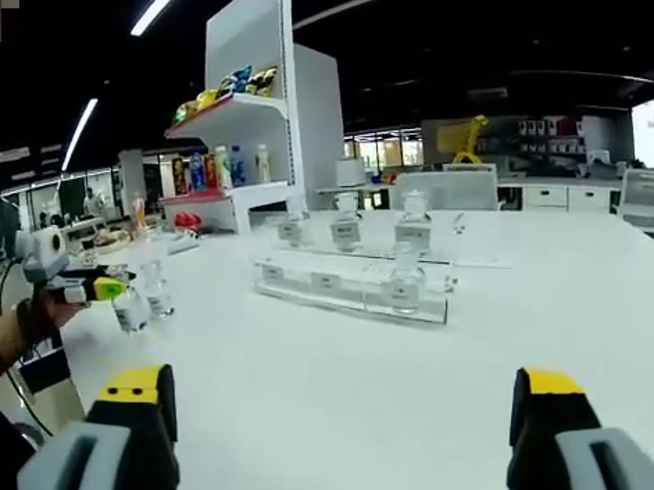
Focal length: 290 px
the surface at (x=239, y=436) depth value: 20 cm
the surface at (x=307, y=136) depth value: 325 cm
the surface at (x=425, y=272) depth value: 36 cm
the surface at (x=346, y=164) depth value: 290 cm
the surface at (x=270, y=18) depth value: 112 cm
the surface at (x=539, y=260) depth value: 47 cm
